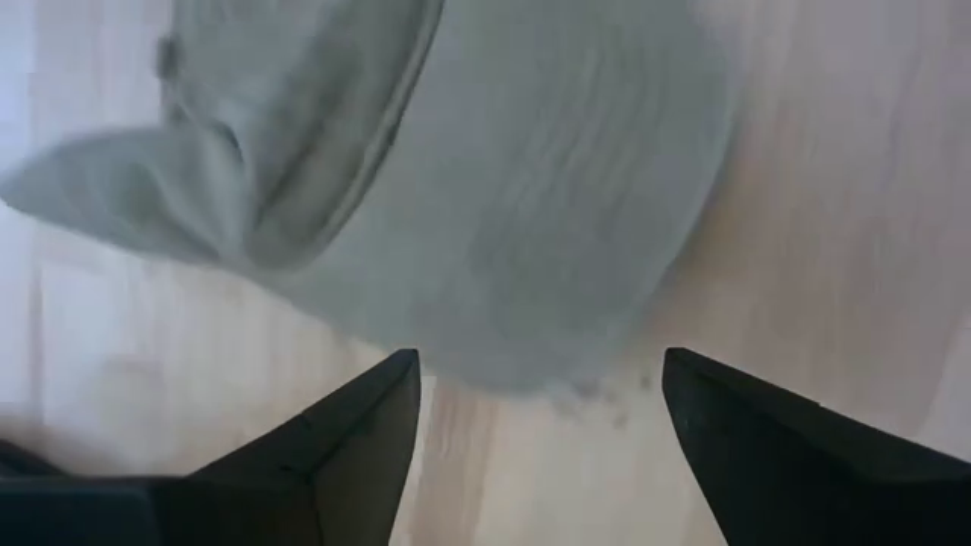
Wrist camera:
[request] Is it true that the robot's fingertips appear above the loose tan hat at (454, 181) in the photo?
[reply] No.
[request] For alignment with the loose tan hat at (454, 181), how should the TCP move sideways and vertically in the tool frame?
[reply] 2.2 cm to the left, 3.0 cm up.
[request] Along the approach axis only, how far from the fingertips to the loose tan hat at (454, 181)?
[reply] 6.6 cm.
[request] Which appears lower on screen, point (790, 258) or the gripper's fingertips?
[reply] The gripper's fingertips.
